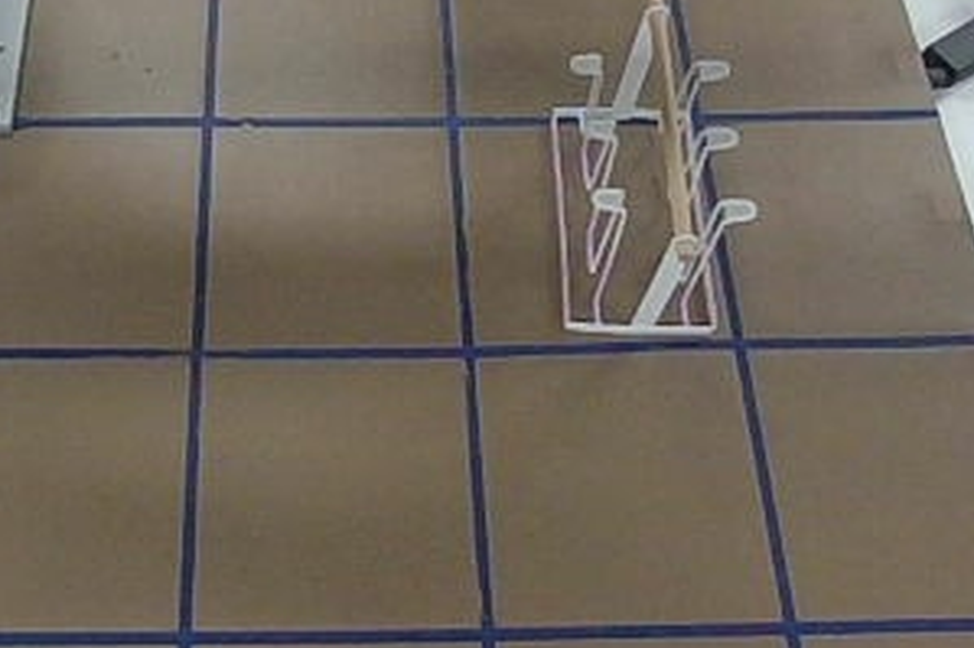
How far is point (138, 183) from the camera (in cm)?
114.9
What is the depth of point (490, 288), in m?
1.09
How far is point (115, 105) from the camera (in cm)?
119.2
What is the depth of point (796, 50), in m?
1.22
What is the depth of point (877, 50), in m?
1.22
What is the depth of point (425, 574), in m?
0.97
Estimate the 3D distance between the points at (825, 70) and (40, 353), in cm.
81.3
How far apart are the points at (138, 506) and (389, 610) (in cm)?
22.3
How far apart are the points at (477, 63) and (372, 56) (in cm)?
10.6
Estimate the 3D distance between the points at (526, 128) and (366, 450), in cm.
36.0
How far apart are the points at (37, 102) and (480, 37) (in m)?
0.45
